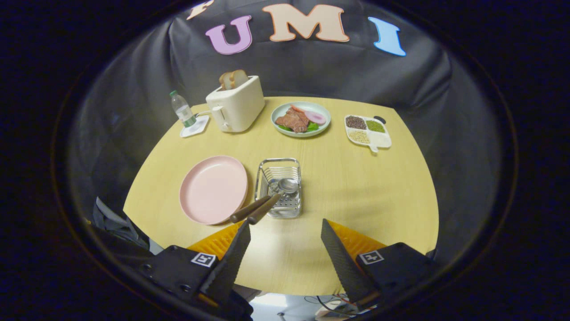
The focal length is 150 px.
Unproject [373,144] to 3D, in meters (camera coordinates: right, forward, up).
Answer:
(0.261, 0.388, 0.076)

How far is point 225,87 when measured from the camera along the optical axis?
40.0cm

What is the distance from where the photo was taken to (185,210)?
29.6 cm

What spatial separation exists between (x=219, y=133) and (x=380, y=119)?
649 mm

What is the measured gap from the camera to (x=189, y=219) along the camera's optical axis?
29.9 centimetres

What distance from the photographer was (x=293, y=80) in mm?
604

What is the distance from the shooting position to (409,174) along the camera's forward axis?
332 mm

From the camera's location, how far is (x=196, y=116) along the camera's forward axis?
24.19 inches

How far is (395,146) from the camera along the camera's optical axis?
40.0cm

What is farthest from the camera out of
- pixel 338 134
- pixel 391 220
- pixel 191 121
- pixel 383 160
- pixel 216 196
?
pixel 191 121

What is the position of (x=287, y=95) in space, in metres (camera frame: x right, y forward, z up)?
(-0.007, 0.691, 0.430)

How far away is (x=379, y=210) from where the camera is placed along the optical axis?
0.29 m

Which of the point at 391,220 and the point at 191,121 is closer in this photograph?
the point at 391,220

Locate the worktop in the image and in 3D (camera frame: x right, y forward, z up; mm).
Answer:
(356, 187), at (169, 332, -59)

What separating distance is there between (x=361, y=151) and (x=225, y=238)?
0.42 meters

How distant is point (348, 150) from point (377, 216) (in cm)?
23.2

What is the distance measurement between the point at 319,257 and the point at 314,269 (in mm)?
34

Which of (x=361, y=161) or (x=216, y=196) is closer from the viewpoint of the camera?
(x=216, y=196)
